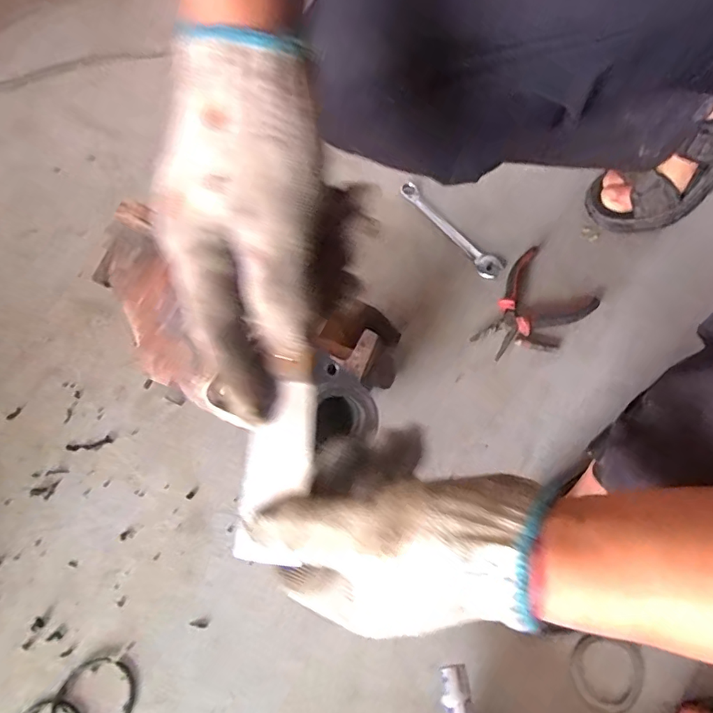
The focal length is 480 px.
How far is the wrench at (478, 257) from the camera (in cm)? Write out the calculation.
Opposite edges: (400, 190), (500, 274)
True span parallel to the image plane ≈ 16.4 cm
Apparent span = √((500 − 400)² + (274 − 190)²) = 131 px
Distance from the camera = focal length × true span ÷ apparent span = 480 × 16.4 ÷ 131 = 60.1 cm
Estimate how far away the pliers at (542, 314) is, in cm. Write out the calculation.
Opposite edges: (469, 339), (600, 297)
True span parallel to the image plane ≈ 15.4 cm
Apparent span = √((600 − 469)² + (339 − 297)²) = 138 px
Distance from the camera = focal length × true span ÷ apparent span = 480 × 15.4 ÷ 138 = 53.6 cm
